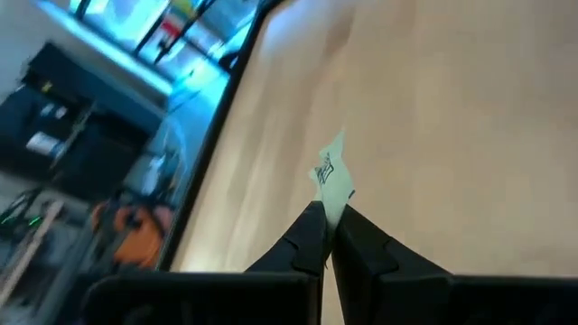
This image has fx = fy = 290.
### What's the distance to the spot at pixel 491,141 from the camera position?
0.208 metres

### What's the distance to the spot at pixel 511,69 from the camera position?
0.222 metres

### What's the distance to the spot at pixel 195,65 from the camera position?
4.179 metres

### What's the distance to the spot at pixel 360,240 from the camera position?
0.075 metres

